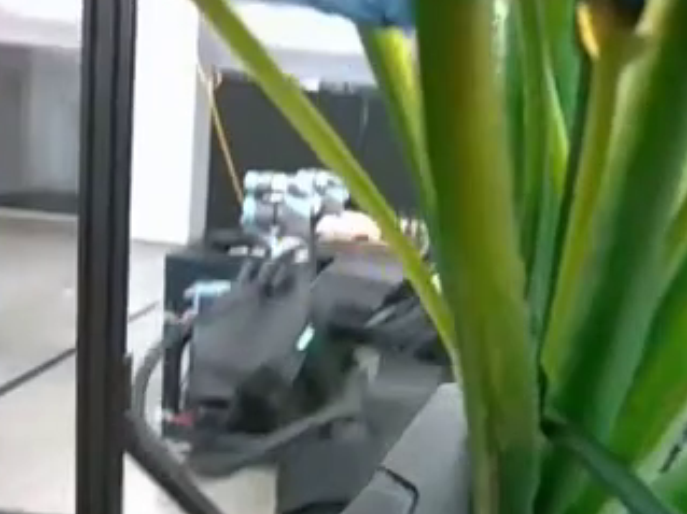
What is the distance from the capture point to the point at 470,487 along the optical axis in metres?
0.069

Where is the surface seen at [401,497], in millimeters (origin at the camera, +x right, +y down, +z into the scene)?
(6, 24, 67)

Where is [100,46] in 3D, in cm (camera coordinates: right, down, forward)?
(-20.6, -18.0, 62.9)

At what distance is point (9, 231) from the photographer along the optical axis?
5.514m

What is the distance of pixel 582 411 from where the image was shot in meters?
0.080

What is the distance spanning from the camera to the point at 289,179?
9.279ft

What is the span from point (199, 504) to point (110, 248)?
0.265 meters

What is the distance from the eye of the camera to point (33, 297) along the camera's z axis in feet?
16.769

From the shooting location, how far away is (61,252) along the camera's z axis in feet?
18.228

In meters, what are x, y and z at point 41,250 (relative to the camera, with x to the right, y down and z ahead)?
(-2.252, -0.038, 5.526)

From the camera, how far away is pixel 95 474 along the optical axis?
0.694m

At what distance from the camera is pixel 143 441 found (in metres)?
0.691

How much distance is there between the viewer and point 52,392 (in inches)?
141.81
